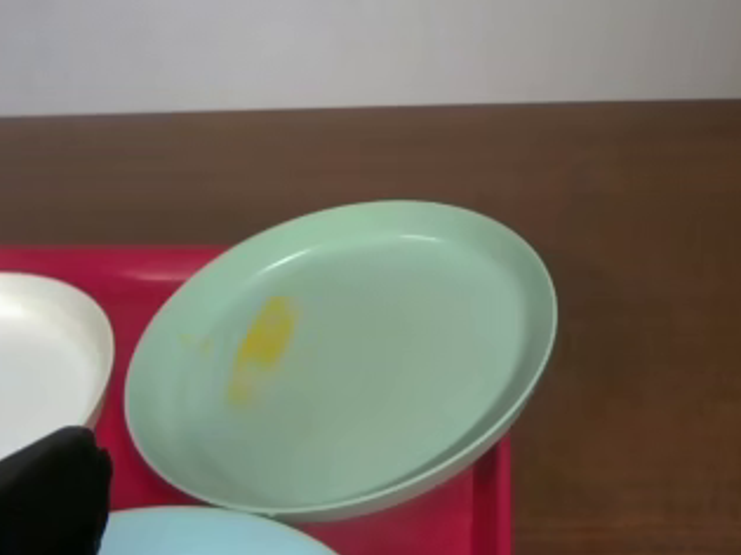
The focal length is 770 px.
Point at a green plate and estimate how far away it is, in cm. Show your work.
Pixel: (339, 358)
Opposite edges: (131, 432), (553, 292)
Size in pixels = √((553 - 131)² + (432 - 292)²) = 445 px
Real size ≈ 18.5 cm
Depth = focal length · real size / size in pixels = 770 · 18.5 / 445 = 32.0 cm
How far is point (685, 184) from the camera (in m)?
0.504
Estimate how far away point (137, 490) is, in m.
0.296
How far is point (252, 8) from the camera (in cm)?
59.4
